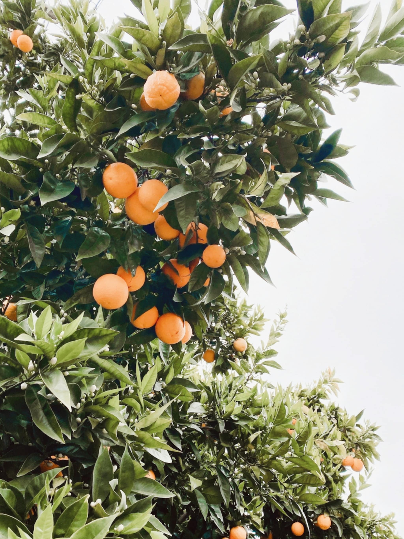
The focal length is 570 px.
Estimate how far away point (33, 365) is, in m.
0.855
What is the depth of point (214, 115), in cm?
98.2
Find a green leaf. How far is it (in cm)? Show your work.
Position in the image: (43, 414)
Opposite edges: (27, 387), (61, 443)
Span in the image = √((61 − 27)² + (443 − 387)²) = 66 px
Physical span ≈ 10.0 cm
Depth = focal length × physical span / span in the image = 570 × 10.0 / 66 = 86.4 cm
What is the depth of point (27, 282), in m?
1.152
